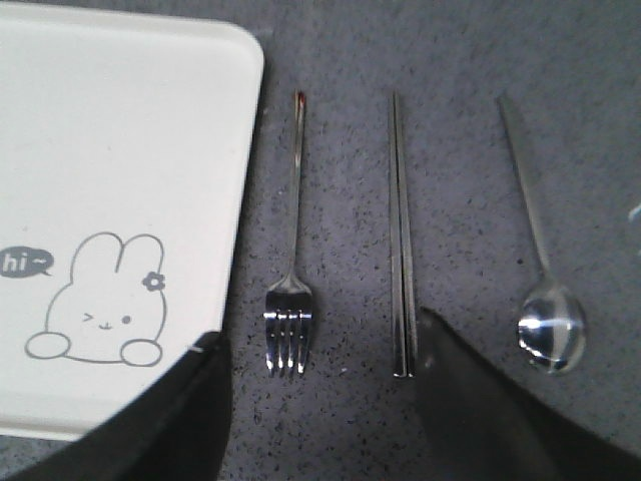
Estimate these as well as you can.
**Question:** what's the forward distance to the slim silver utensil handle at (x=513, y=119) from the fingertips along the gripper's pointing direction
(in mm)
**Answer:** It's 234 mm.

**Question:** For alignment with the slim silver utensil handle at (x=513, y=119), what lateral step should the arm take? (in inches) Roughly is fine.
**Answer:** 5 in right, approximately.

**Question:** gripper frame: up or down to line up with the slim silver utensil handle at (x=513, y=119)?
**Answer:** Move up.

